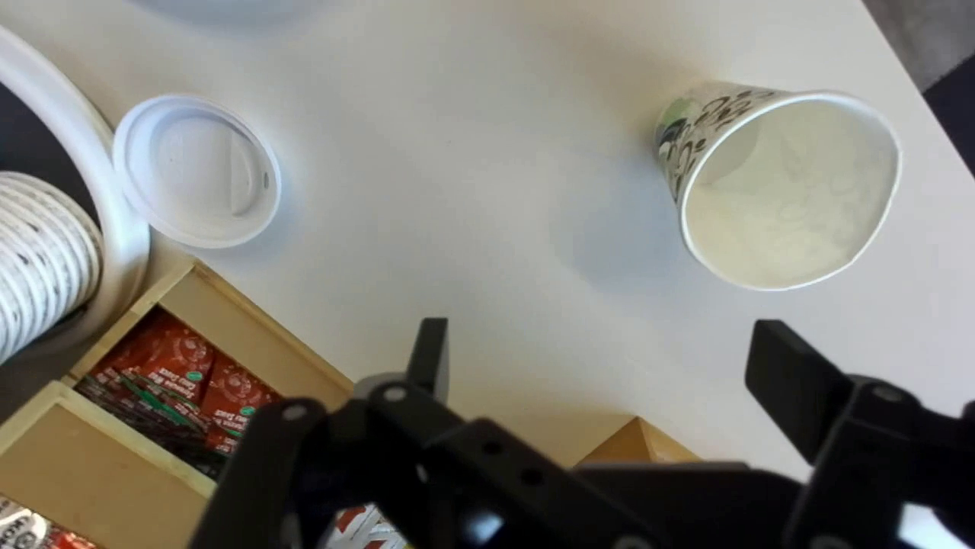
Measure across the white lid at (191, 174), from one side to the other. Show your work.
Actual size ≈ 8.6 cm
Edges: (146, 220), (243, 123)
Size in the image = sqrt((243 - 146)^2 + (220 - 123)^2) = 137 px
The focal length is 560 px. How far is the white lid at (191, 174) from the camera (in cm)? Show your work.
Depth = focal length * actual size / size in the image = 560 * 8.6 / 137 = 35.2 cm
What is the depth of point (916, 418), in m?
0.109
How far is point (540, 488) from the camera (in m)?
0.082
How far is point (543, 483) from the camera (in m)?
0.083
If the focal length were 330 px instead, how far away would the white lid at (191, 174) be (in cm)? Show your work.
Depth = focal length * actual size / size in the image = 330 * 8.6 / 137 = 20.7 cm
